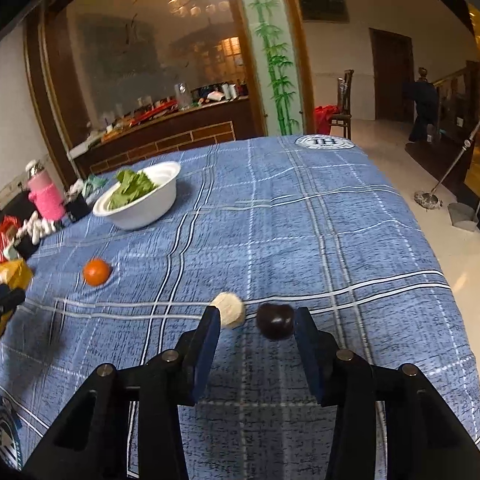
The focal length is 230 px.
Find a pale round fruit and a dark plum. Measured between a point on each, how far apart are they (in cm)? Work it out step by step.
Pale round fruit: at (229, 308), depth ≈ 16.5 cm
Dark plum: at (274, 321), depth ≈ 14.8 cm
Difference across the image ≈ 3.2 cm
Depth difference = 16.5 − 14.8 = 1.7 cm
Distance = √(difference across the image² + depth difference²) = √(3.2² + 1.7²) = 3.6 cm
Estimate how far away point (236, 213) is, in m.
0.28
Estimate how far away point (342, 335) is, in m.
0.14
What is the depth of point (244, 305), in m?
0.18
